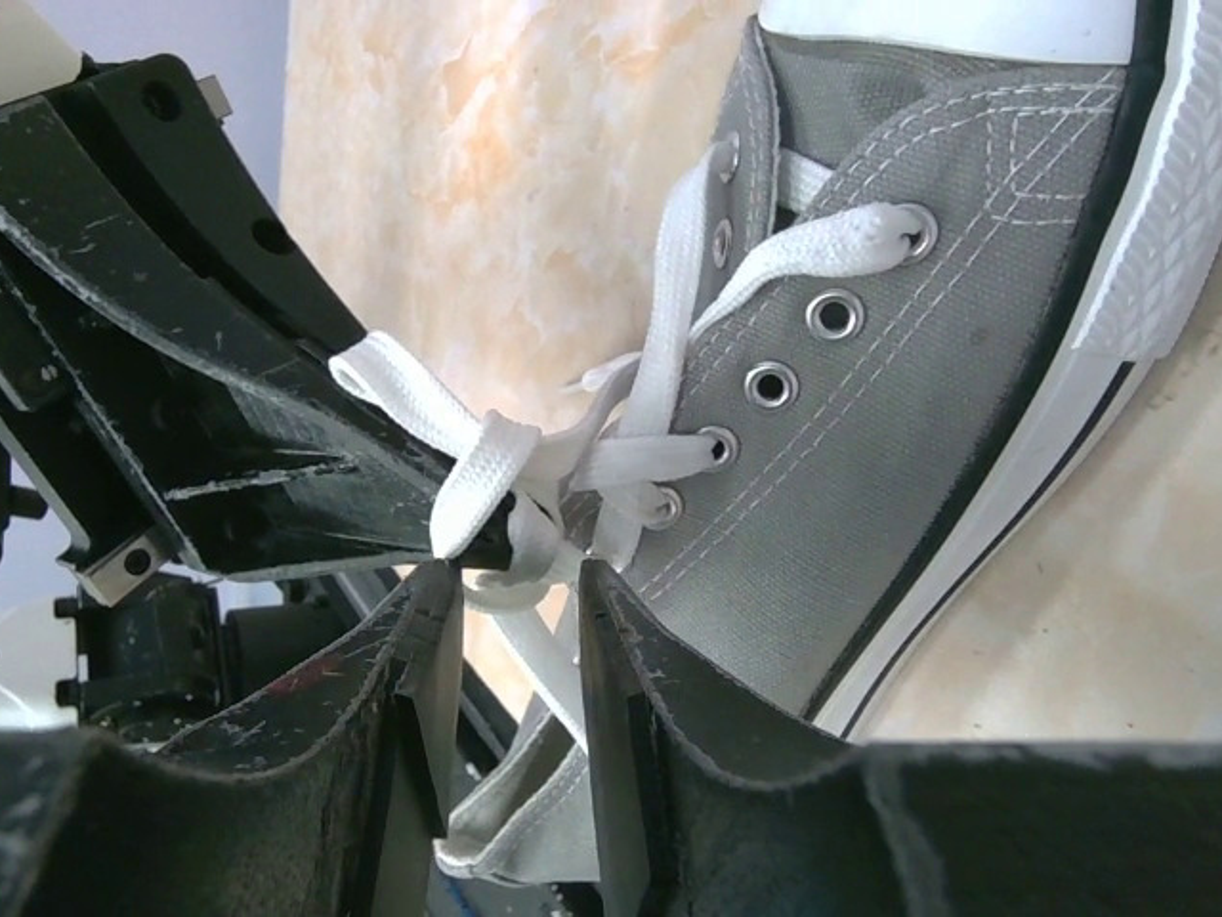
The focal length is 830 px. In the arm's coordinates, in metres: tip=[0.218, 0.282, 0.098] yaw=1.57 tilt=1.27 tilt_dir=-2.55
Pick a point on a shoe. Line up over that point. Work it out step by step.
Shoe: pixel (949, 209)
Going straight down, the gripper lands at: (554, 576)
Error right in the image ≈ 0.057 m
Error up in the image ≈ 0.059 m
Image right, in the arm's axes = (cos(yaw), sin(yaw)) = (cos(1.57), sin(1.57)) = (0.001, 1.000)
Image up, in the arm's axes = (-sin(yaw), cos(yaw)) = (-1.000, 0.001)
Move = error right * image right + error up * image up = 0.057 * (0.001, 1.000) + 0.059 * (-1.000, 0.001) = (-0.059, 0.057) m
Target = tip + move = (0.218, 0.282) + (-0.059, 0.057) = (0.159, 0.339) m
Distance to move = sqrt((-0.059)^2 + 0.057^2) = 0.082 m
Lined up before moving (within 0.02 m)? 0.082 >= 0.02, so no
